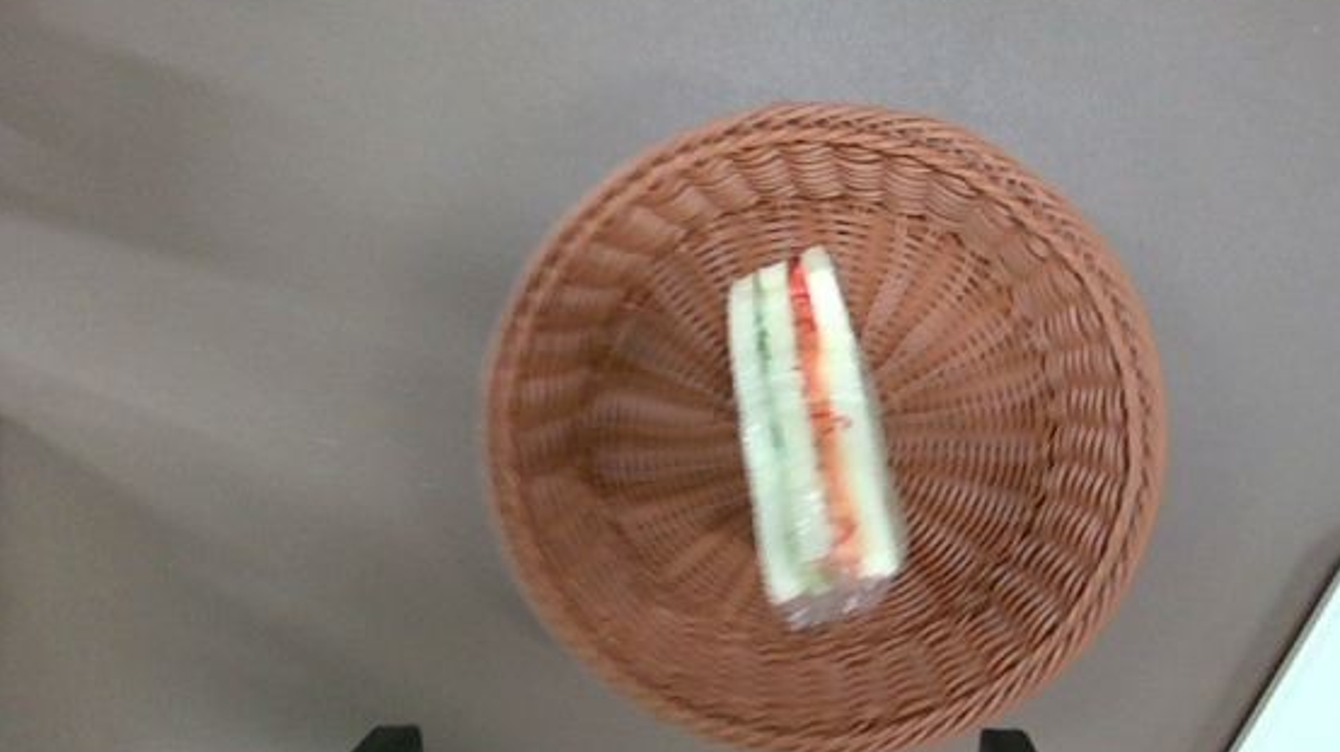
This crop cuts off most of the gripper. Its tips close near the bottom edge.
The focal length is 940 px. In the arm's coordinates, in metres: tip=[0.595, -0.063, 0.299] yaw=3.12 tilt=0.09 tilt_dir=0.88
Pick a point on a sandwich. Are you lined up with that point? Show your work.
Sandwich: pixel (816, 441)
Where the gripper would land: (770, 457)
Offset right in the picture ~ 0.018 m
Offset up in the picture ~ 0.006 m
Picture right, in the arm's axes = (cos(yaw), sin(yaw)) = (cos(3.12), sin(3.12)) = (-1.000, 0.022)
Picture up, in the arm's axes = (-sin(yaw), cos(yaw)) = (-0.022, -1.000)
Move = offset right * picture right + offset up * picture up = 0.018 * (-1.000, 0.022) + 0.006 * (-0.022, -1.000) = (-0.018, -0.006) m
Target = tip + move = (0.595, -0.063) + (-0.018, -0.006) = (0.577, -0.069) m
Length of the move = sqrt((-0.018)**2 + (-0.006)**2) = 0.019 m
Lined up (within 0.02 m)? 0.019 < 0.02, so yes
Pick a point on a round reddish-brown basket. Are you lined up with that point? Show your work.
Round reddish-brown basket: pixel (1063, 574)
Where the gripper would land: (770, 457)
Offset right in the picture ~ 0.129 m
Offset up in the picture ~ -0.070 m
Picture right, in the arm's axes = (cos(yaw), sin(yaw)) = (cos(3.12), sin(3.12)) = (-1.000, 0.022)
Picture up, in the arm's axes = (-sin(yaw), cos(yaw)) = (-0.022, -1.000)
Move = offset right * picture right + offset up * picture up = 0.129 * (-1.000, 0.022) + (-0.070) * (-0.022, -1.000) = (-0.127, 0.073) m
Target = tip + move = (0.595, -0.063) + (-0.127, 0.073) = (0.468, 0.010) m
Length of the move = sqrt((-0.127)**2 + 0.073**2) = 0.146 m
Lined up (within 0.02 m)? 0.146 >= 0.02, so no
